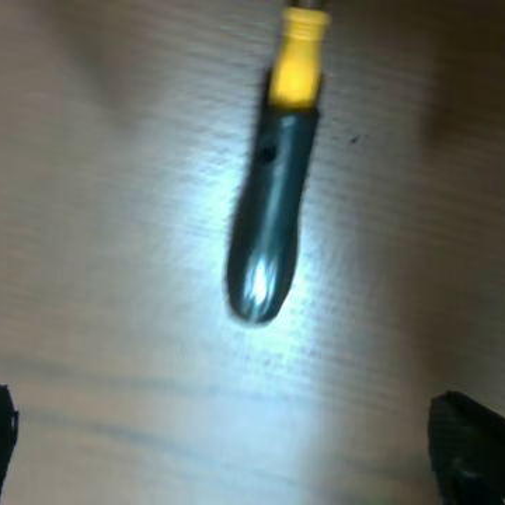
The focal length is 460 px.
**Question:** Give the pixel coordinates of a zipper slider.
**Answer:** not visible

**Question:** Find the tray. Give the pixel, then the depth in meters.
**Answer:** tray not found

